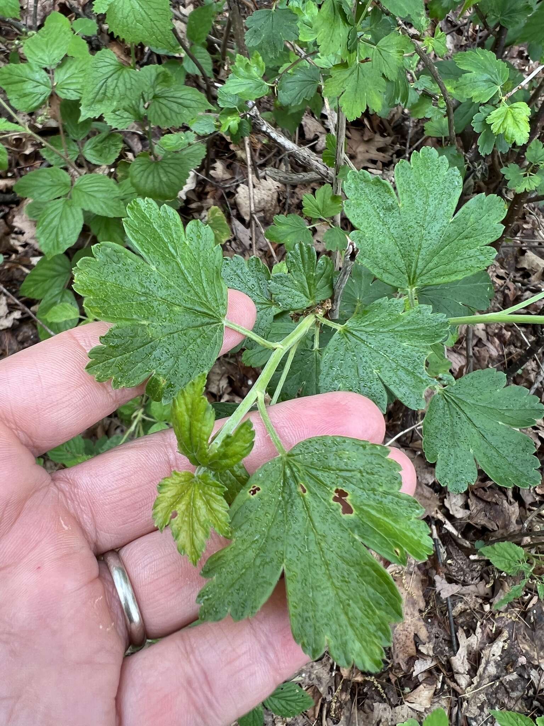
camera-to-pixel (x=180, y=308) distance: 5.4 in
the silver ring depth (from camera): 6.0 in
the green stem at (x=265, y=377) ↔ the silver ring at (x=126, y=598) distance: 2.5 in
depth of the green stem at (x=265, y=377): 5.4 in
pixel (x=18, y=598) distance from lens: 5.5 in
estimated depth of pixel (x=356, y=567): 5.0 in
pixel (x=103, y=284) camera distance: 5.3 in
